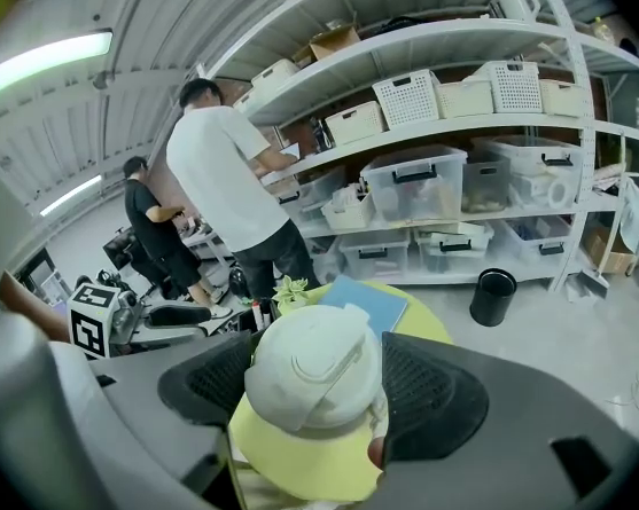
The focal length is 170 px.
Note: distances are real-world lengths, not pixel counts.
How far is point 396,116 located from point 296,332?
0.866 m

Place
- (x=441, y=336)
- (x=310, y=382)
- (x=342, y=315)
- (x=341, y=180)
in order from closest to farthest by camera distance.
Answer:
1. (x=310, y=382)
2. (x=342, y=315)
3. (x=441, y=336)
4. (x=341, y=180)

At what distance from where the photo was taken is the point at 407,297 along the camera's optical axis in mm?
391

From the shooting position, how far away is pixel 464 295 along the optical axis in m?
0.934

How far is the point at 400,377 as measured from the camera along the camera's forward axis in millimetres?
69

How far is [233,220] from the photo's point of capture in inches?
26.90

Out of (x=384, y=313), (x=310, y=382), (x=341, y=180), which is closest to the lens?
(x=310, y=382)

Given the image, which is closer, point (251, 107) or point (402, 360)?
point (402, 360)

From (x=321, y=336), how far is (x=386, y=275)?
1146 mm

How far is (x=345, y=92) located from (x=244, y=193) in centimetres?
107.5

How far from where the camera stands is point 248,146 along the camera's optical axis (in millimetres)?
588

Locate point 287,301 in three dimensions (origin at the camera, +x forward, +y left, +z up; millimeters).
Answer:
(443, 84, -124)

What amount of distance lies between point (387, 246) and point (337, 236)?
0.368 metres

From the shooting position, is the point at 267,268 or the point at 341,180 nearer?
the point at 267,268

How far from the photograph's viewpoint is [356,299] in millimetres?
431

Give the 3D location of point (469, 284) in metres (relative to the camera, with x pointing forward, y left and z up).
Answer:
(0.958, -1.016, -0.209)

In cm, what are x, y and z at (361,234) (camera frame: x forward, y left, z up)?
(107.8, -26.9, 13.0)

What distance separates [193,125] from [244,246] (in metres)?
0.560

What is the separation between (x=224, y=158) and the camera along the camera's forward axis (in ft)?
1.895

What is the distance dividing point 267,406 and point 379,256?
975mm

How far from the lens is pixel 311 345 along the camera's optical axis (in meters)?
0.086

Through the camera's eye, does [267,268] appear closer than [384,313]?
No

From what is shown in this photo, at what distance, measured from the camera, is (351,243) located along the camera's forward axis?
105.5 cm
